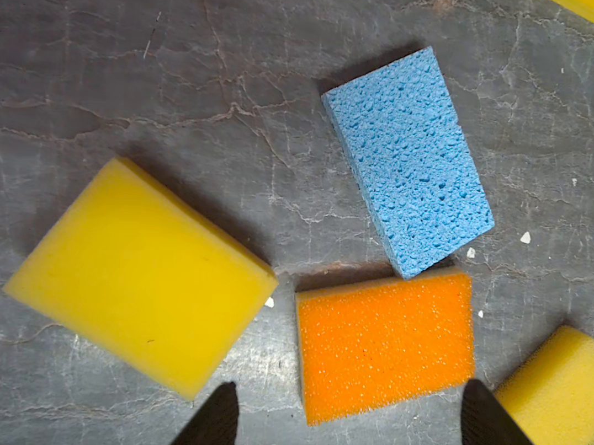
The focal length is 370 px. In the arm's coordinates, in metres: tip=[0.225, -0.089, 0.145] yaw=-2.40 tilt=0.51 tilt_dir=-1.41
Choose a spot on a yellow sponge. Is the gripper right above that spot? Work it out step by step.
Yellow sponge: pixel (134, 272)
Going straight down, the gripper lands at: (277, 270)
Offset right in the picture ≈ -0.071 m
Offset up in the picture ≈ 0.012 m
Picture right, in the arm's axes = (cos(yaw), sin(yaw)) = (cos(-2.40), sin(-2.40)) = (-0.737, -0.675)
Picture up, in the arm's axes = (-sin(yaw), cos(yaw)) = (0.675, -0.737)
Move = offset right * picture right + offset up * picture up = -0.071 * (-0.737, -0.675) + 0.012 * (0.675, -0.737) = (0.060, 0.039) m
Target = tip + move = (0.225, -0.089) + (0.060, 0.039) = (0.285, -0.050) m
Length of the move = sqrt(0.060^2 + 0.039^2) = 0.072 m
Lined up (within 0.02 m)? 0.072 >= 0.02, so no
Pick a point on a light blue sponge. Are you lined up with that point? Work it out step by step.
Light blue sponge: pixel (392, 111)
Going straight down, the gripper lands at: (277, 270)
Offset right in the picture ≈ 0.069 m
Offset up in the picture ≈ 0.090 m
Picture right, in the arm's axes = (cos(yaw), sin(yaw)) = (cos(-2.40), sin(-2.40)) = (-0.737, -0.675)
Picture up, in the arm's axes = (-sin(yaw), cos(yaw)) = (0.675, -0.737)
Move = offset right * picture right + offset up * picture up = 0.069 * (-0.737, -0.675) + 0.090 * (0.675, -0.737) = (0.010, -0.113) m
Target = tip + move = (0.225, -0.089) + (0.010, -0.113) = (0.235, -0.202) m
Length of the move = sqrt(0.010^2 + (-0.113)^2) = 0.113 m
Lined up (within 0.02 m)? 0.113 >= 0.02, so no
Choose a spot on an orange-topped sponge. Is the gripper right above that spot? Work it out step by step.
Orange-topped sponge: pixel (388, 336)
Going straight down, the gripper lands at: (277, 270)
Offset right in the picture ≈ 0.064 m
Offset up in the picture ≈ -0.040 m
Picture right, in the arm's axes = (cos(yaw), sin(yaw)) = (cos(-2.40), sin(-2.40)) = (-0.737, -0.675)
Picture up, in the arm's axes = (-sin(yaw), cos(yaw)) = (0.675, -0.737)
Move = offset right * picture right + offset up * picture up = 0.064 * (-0.737, -0.675) + (-0.040) * (0.675, -0.737) = (-0.074, -0.014) m
Target = tip + move = (0.225, -0.089) + (-0.074, -0.014) = (0.151, -0.103) m
Length of the move = sqrt((-0.074)^2 + (-0.014)^2) = 0.075 m
Lined up (within 0.02 m)? 0.075 >= 0.02, so no
